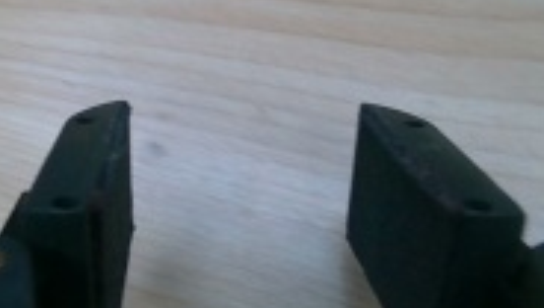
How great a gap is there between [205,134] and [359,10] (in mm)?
45

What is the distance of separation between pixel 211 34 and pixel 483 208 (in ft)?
0.28

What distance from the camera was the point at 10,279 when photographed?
62mm

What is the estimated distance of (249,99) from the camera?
13.3 centimetres

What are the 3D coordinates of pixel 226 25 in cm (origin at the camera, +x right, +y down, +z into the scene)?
(-1.1, -2.9, 14.2)

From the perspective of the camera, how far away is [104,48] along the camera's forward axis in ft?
0.46

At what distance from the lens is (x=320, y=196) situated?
0.12 metres

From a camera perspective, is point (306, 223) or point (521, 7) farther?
point (521, 7)

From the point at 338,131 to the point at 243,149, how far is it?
1.9cm

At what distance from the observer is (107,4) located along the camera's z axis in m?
0.15

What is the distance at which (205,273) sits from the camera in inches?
4.55

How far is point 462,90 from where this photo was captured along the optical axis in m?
0.13

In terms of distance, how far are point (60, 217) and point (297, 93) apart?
0.07 m

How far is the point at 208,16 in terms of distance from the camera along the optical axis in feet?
0.47

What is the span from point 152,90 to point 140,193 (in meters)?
0.02

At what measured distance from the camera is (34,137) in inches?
5.08

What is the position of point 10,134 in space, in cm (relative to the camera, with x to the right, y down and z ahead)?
(-5.5, -0.4, 13.0)

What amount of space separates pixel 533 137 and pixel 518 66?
0.02 m

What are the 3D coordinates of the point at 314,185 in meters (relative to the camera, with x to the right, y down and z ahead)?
(0.008, 0.006, 0.124)

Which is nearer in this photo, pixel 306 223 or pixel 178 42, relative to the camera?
pixel 306 223
